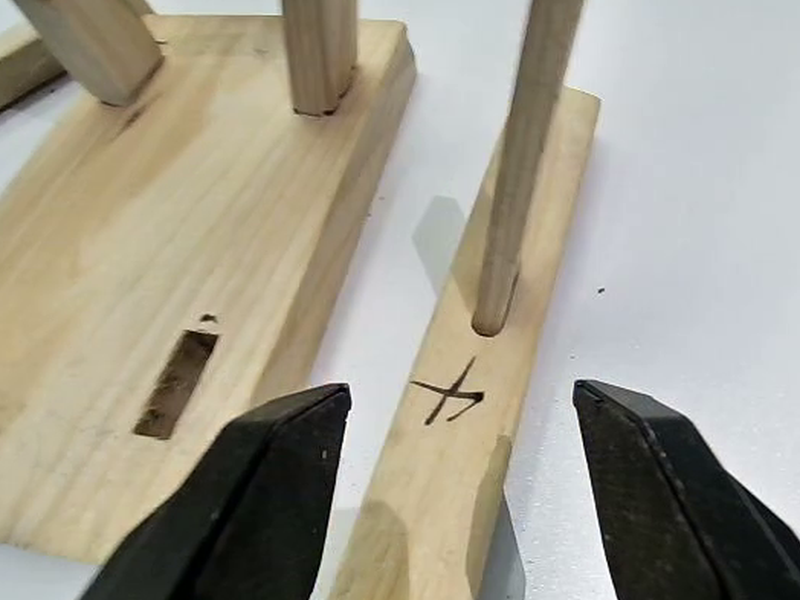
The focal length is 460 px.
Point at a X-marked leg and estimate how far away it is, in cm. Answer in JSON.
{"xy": [448, 484], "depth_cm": 12.5}
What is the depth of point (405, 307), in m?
0.178
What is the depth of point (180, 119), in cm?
20.3
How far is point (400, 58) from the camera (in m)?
0.218
